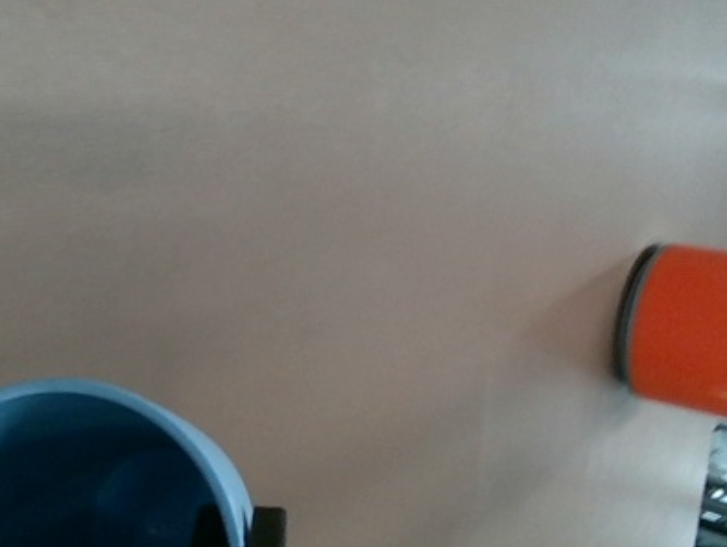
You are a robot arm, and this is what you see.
real distance the surface at (x=248, y=48) to the surface at (x=250, y=494): 9.4 inches
far object the surface at (x=368, y=117) vs the surface at (x=689, y=287): the surface at (x=689, y=287)
the surface at (x=250, y=494) distance to camera: 15.7 inches
foreground pick, the surface at (x=248, y=48) vs the surface at (x=104, y=252): the surface at (x=104, y=252)
the surface at (x=113, y=313) camera distance: 12.2 inches
viewer distance to the surface at (x=552, y=427): 28.2 inches
